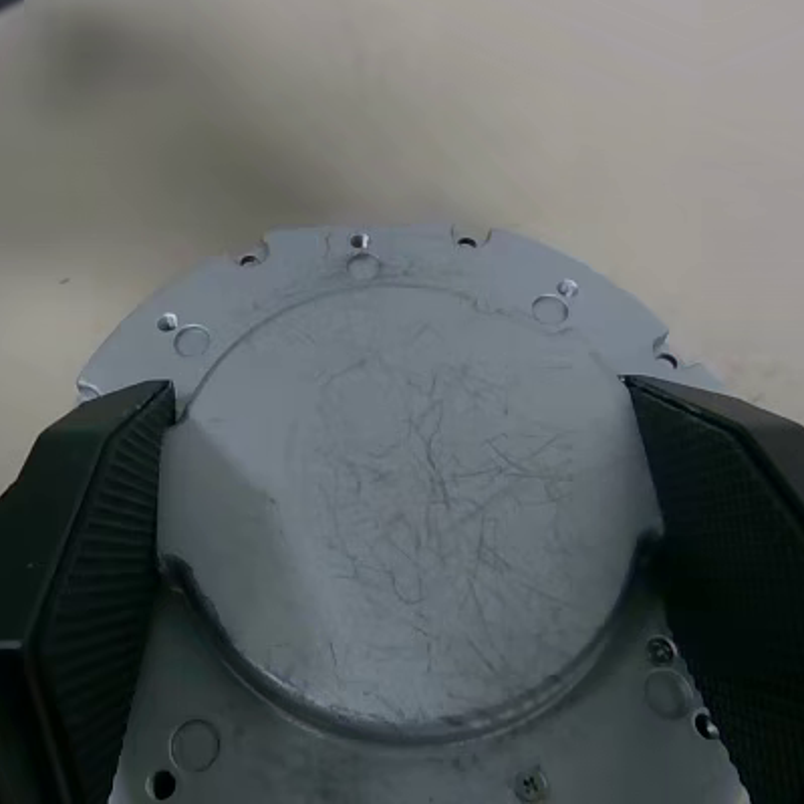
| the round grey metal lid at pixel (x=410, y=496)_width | 2.7 in |
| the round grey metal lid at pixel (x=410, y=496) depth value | 3.5 in |
